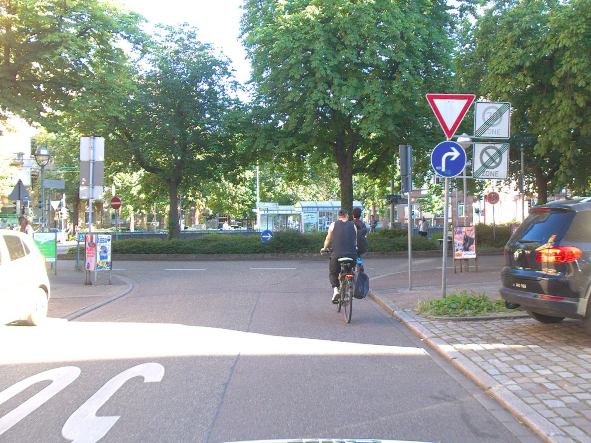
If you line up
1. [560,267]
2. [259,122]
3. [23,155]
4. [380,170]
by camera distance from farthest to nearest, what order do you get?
[23,155] → [380,170] → [259,122] → [560,267]

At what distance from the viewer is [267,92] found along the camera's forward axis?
25.3 meters

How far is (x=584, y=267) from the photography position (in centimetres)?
682

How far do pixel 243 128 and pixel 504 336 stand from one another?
19946mm

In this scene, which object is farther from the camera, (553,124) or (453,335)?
(553,124)

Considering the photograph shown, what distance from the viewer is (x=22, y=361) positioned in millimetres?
7001

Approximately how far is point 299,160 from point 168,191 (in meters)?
8.29

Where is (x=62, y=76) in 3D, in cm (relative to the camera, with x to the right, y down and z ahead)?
(-798, -472, 2051)

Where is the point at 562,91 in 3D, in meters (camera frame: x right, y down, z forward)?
(8.60, -3.99, 19.06)

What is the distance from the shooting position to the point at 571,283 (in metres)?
6.83

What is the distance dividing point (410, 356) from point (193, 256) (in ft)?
68.3

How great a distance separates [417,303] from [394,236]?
1994 centimetres

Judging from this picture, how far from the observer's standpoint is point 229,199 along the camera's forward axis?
2455 inches

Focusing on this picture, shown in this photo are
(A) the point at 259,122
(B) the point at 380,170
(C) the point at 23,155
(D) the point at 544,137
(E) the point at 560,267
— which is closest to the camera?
(E) the point at 560,267

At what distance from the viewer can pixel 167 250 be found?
1094 inches

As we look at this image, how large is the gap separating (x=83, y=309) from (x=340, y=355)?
6.11m

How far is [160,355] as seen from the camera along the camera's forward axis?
7.14m

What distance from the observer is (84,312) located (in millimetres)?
10828

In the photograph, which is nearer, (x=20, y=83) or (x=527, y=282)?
(x=527, y=282)

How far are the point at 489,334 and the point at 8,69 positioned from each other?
57.4 feet

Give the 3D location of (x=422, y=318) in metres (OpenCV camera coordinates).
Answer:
(2.00, 1.46, 9.41)

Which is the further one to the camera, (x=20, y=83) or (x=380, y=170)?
(x=380, y=170)

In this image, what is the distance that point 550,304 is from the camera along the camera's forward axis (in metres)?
6.97
